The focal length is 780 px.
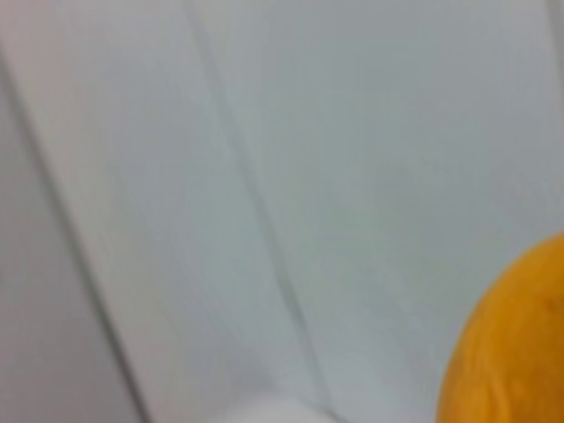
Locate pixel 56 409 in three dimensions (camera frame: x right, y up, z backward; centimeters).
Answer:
(-42.8, -37.8, -151.4)

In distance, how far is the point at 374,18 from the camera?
1.601 ft

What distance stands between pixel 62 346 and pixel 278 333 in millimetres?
829

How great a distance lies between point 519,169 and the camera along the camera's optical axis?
0.440m

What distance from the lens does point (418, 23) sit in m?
0.459

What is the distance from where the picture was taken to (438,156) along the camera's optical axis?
1.609 ft

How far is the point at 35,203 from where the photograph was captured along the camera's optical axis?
144.5 cm

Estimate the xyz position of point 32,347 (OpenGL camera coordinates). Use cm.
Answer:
(-46.0, -25.3, -148.2)

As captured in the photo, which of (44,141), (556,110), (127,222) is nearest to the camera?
(556,110)

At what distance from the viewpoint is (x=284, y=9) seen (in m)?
0.563

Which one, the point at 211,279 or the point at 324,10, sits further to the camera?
the point at 211,279

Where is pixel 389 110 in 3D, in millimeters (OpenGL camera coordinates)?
(70, 67, -512)

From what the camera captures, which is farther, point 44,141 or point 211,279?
point 44,141

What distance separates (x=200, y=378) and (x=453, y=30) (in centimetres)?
73.3

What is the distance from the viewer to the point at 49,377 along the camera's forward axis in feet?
4.931

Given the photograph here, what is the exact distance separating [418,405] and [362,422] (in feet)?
0.341

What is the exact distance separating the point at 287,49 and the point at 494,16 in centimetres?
20.1

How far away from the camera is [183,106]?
75.9 centimetres

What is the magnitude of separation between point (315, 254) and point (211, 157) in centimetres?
15.8

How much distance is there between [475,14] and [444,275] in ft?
0.618

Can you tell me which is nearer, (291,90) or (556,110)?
(556,110)

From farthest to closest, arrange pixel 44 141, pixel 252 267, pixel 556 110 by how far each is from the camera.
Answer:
pixel 44 141 > pixel 252 267 > pixel 556 110

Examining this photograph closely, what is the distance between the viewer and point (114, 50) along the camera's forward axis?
843 millimetres
